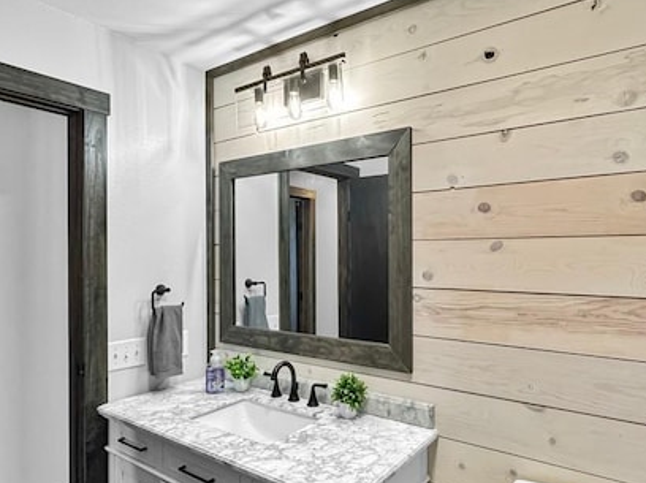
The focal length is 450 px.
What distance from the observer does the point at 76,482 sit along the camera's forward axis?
1.88m

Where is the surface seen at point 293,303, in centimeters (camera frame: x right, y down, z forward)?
(-12, 28, 205)

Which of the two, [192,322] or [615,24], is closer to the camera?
[615,24]

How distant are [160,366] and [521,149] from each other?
68.2 inches

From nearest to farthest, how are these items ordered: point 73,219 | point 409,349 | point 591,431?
point 591,431, point 409,349, point 73,219

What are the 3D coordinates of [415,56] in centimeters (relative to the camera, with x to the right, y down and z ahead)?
(35, -66, 171)

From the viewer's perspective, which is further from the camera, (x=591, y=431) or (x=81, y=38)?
(x=81, y=38)

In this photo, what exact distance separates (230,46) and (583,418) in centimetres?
209

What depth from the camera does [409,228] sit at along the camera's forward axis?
1.66 meters

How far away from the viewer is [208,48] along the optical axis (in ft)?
7.43

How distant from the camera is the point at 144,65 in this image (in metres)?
2.27

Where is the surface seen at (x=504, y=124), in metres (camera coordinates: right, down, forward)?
(0.59, -0.37, 1.47)

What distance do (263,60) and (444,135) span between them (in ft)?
3.41

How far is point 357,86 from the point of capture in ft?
6.13

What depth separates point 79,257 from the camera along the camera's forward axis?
1.98 m

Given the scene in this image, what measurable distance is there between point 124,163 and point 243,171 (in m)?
0.51

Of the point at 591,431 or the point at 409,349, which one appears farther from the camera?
the point at 409,349

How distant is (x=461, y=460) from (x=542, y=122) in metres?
1.14

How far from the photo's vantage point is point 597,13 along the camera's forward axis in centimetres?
132

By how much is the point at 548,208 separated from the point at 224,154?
5.29 feet

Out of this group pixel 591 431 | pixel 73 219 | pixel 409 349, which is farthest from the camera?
pixel 73 219

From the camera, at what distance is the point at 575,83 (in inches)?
52.7

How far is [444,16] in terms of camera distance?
1650 mm
